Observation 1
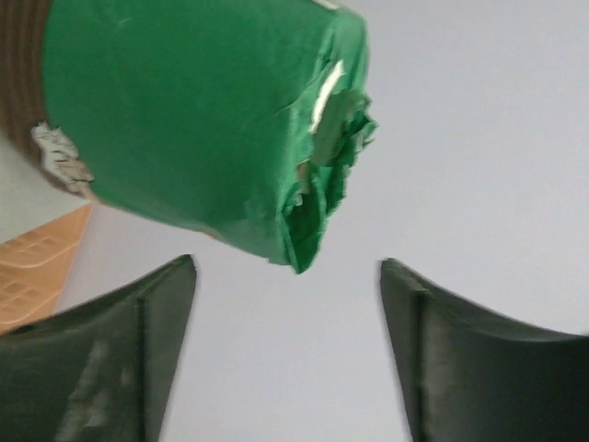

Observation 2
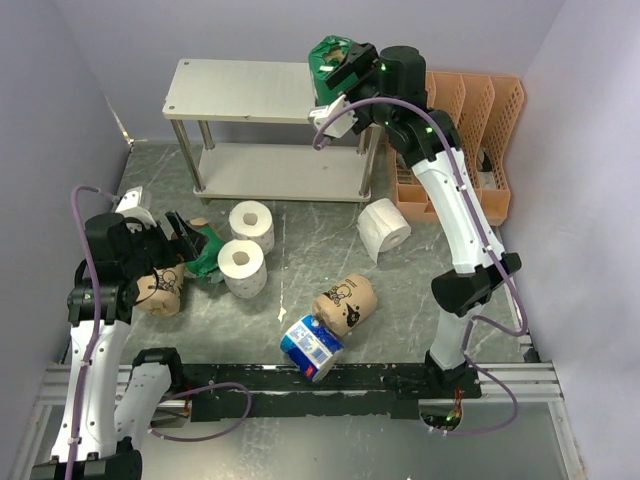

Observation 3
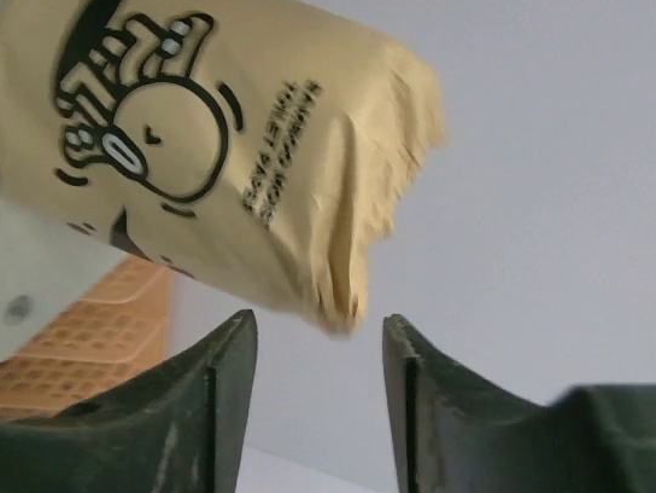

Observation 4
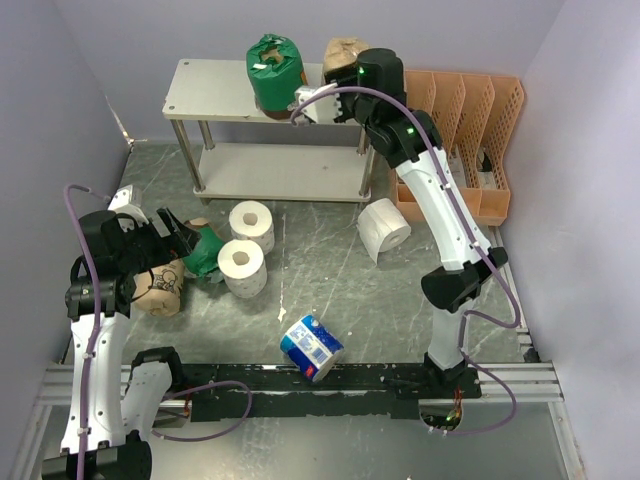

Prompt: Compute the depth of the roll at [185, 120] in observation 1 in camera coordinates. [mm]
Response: 125

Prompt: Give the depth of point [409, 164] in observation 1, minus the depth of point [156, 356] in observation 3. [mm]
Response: -159

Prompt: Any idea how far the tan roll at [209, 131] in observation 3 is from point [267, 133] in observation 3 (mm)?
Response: 16

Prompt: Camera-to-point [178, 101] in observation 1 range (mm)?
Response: 123

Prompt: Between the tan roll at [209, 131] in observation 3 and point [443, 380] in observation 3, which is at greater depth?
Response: tan roll at [209, 131] in observation 3

